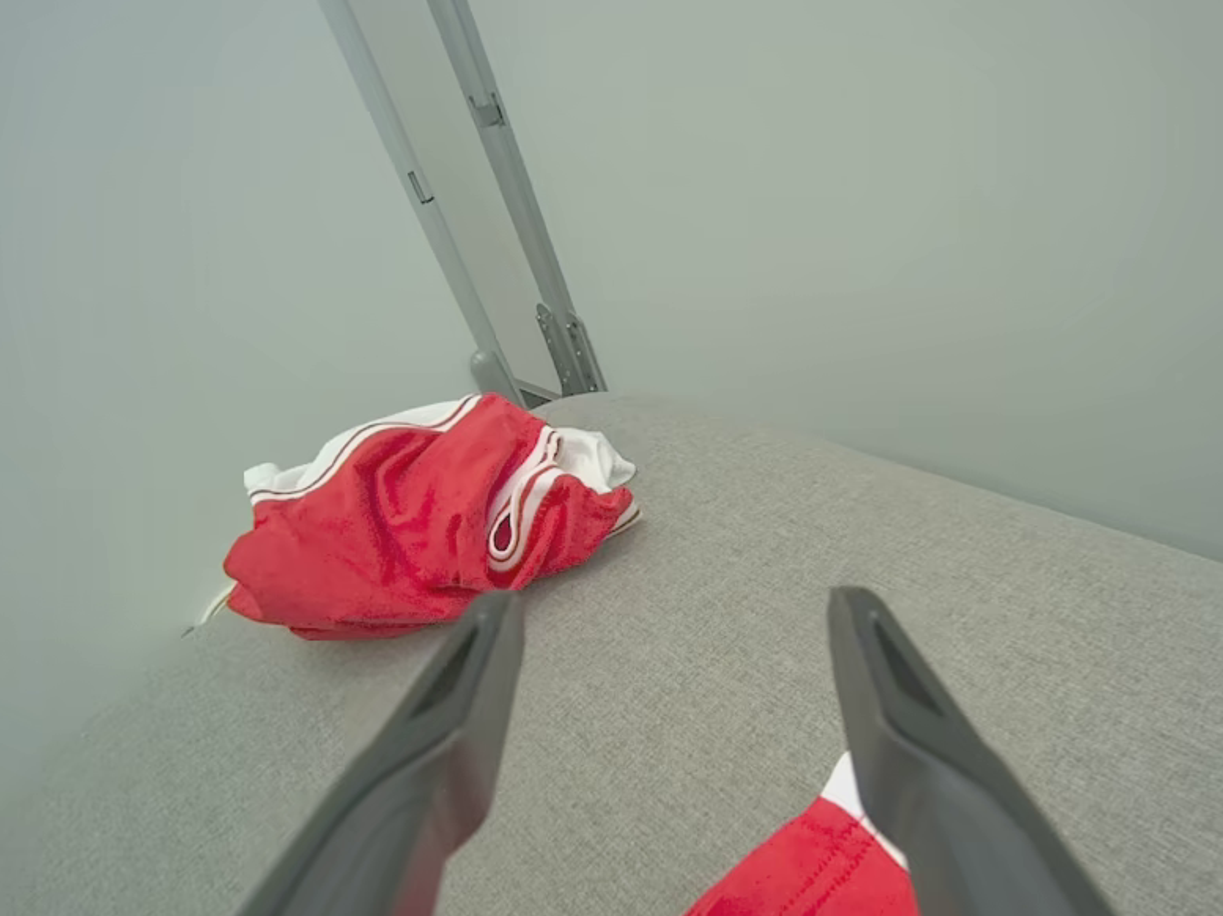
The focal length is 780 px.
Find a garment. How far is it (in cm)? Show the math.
Location: (461, 499)
Endpoints: (232, 577), (618, 455)
Apparent size = √((618 - 232)² + (577 - 455)²) = 405 px
Physical size ≈ 17.4 cm
Depth = focal length × physical size / apparent size = 780 × 17.4 / 405 = 33.5 cm
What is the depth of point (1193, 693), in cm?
23.4
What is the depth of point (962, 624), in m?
0.27
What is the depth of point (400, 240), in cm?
75.2
